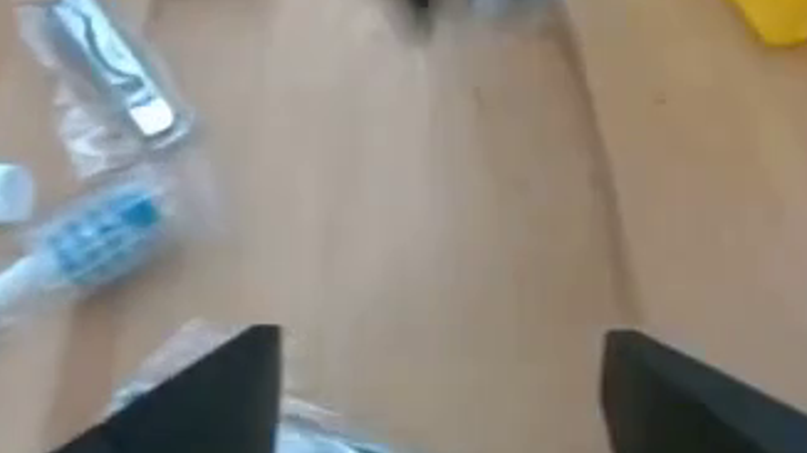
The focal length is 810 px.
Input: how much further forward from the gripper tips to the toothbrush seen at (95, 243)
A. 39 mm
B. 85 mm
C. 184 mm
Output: B
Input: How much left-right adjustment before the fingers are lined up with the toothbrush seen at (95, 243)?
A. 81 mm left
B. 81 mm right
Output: A
